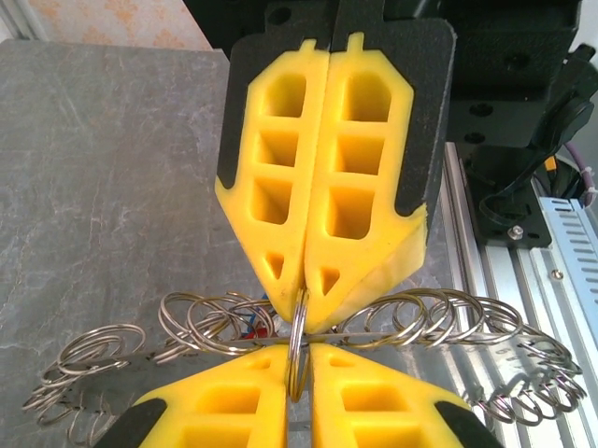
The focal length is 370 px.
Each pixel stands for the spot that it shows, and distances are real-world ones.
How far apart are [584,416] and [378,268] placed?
0.300 meters

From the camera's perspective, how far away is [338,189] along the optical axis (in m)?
0.083

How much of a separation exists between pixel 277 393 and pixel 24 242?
40.1 cm

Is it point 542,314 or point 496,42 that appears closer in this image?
point 496,42

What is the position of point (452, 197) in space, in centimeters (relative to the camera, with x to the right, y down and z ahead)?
(17.3, -3.0, 40.1)

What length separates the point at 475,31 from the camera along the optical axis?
0.095 meters

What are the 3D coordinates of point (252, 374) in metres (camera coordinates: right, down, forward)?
(-0.008, 0.030, 0.073)

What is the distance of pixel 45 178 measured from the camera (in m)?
0.421

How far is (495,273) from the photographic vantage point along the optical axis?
1.122ft

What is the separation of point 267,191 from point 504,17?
7.6 centimetres

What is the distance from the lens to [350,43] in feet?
0.270

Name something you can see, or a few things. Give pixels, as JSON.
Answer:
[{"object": "loop chain", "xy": [420, 322]}]

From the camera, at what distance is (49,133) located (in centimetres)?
47.2

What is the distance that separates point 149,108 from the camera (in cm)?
50.4

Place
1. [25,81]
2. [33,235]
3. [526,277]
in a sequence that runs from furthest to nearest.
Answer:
[25,81], [33,235], [526,277]

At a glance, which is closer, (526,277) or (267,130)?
(267,130)

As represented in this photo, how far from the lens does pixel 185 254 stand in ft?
1.170

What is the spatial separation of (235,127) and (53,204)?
1.287ft
